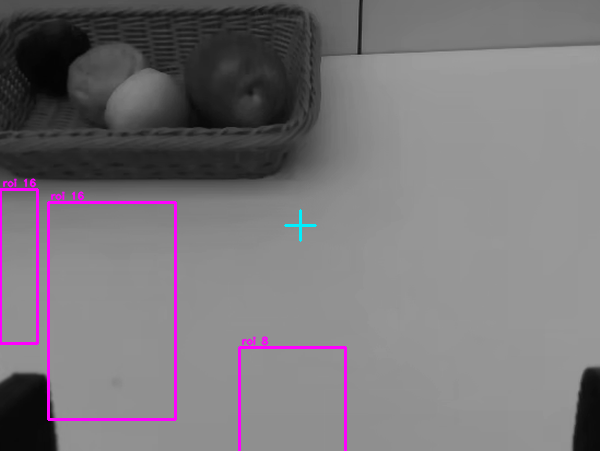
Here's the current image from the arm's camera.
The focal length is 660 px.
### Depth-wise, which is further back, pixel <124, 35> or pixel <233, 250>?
Pixel <124, 35>, it's more distant.

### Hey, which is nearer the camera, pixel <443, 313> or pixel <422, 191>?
It's pixel <443, 313>.

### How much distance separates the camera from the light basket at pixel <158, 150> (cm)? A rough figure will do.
Close to 50 centimetres.

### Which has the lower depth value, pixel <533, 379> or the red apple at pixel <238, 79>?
Looks like pixel <533, 379>.

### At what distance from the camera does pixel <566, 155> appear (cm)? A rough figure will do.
Depth: 57 centimetres.

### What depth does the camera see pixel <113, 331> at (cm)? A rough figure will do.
I'd say 46 centimetres.

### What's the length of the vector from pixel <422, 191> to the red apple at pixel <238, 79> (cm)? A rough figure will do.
Somewhere around 17 centimetres.

